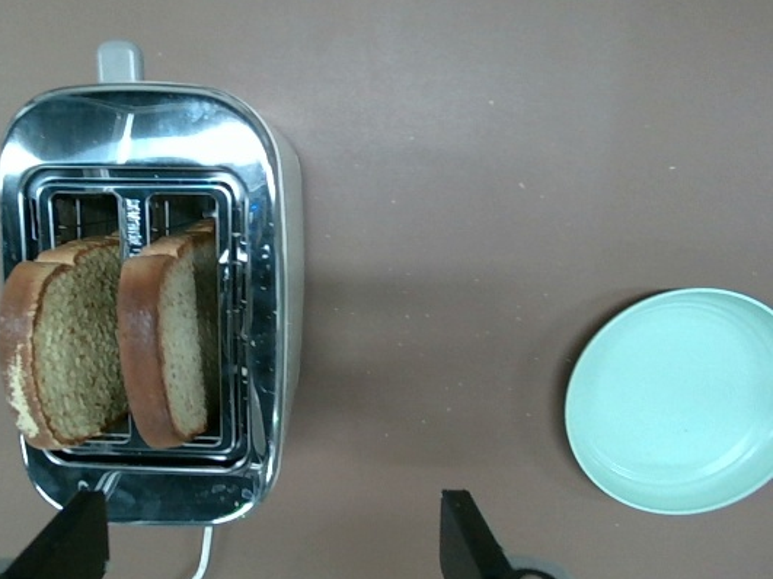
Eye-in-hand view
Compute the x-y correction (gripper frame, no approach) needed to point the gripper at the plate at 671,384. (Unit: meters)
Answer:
0.318 to the right, 0.048 down
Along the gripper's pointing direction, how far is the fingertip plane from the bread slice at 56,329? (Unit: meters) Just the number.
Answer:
0.115
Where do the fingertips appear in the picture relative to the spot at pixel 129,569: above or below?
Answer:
Above
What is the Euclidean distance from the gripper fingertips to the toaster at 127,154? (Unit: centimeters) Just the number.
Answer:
19.7
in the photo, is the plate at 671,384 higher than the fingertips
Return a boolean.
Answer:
True
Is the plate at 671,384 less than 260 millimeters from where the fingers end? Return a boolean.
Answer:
False
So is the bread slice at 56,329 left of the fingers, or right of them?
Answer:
left
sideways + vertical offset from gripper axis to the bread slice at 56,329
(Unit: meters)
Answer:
0.116 to the left, 0.032 up
